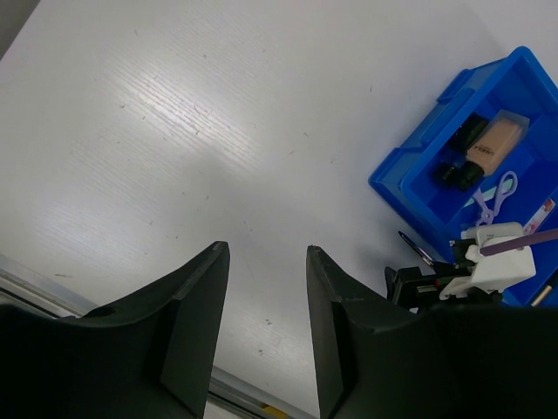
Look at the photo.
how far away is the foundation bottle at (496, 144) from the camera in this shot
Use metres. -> 0.368
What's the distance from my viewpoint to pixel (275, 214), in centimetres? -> 40.9
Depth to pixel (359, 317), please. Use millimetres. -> 70
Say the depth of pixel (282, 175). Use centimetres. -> 40.3
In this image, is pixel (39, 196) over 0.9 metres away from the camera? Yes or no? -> No
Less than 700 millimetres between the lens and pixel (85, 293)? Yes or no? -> Yes
